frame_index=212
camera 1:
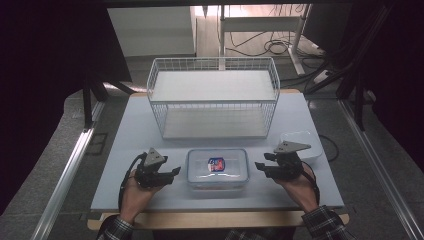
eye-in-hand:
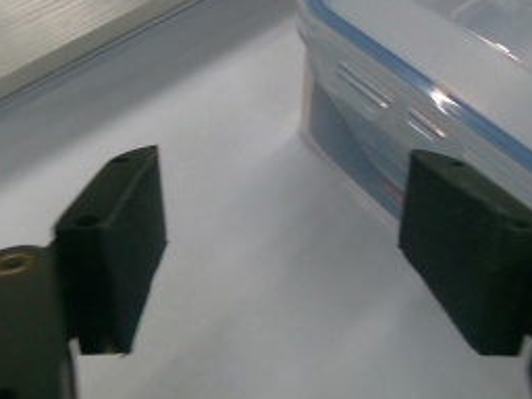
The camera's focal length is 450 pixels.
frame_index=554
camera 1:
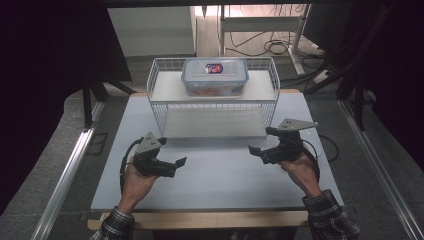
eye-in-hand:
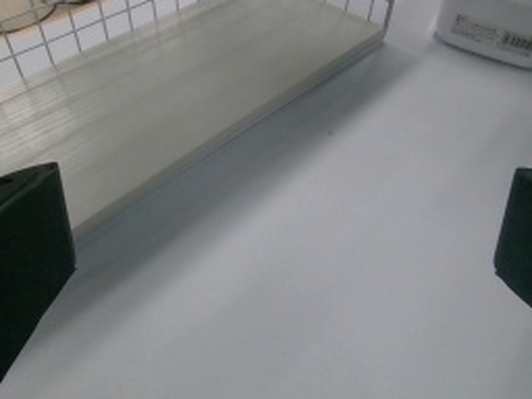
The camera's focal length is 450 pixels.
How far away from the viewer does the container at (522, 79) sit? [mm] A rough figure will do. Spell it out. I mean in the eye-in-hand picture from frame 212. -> One hundred nineteen millimetres
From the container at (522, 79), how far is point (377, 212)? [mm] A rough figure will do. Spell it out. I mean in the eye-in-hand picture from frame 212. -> Seventy millimetres
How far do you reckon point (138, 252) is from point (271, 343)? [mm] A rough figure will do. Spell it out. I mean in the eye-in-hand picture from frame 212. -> Seventy-five millimetres
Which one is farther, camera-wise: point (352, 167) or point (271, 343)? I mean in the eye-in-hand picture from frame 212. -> Point (352, 167)
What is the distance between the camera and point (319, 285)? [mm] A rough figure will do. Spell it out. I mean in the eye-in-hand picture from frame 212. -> One hundred fifty-nine millimetres
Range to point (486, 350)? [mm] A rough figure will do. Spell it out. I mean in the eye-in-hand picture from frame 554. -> Two hundred twenty-four millimetres
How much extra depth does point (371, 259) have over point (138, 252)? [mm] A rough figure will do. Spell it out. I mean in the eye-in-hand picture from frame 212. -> Seventy-five millimetres
